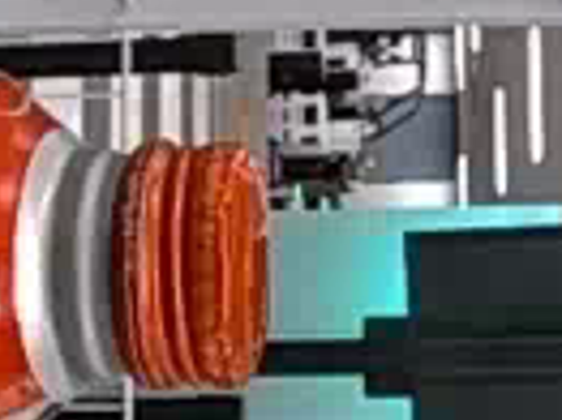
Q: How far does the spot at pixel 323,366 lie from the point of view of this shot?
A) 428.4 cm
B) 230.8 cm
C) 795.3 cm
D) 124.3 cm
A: D
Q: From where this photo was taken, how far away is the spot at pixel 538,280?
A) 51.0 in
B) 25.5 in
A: A
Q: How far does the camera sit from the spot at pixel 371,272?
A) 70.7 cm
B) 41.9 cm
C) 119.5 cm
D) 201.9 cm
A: D
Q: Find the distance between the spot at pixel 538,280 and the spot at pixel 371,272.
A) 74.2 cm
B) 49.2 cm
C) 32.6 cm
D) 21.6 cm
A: A
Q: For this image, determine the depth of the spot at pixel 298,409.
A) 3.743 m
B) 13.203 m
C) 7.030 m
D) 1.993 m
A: D
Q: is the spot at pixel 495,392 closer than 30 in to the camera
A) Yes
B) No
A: B
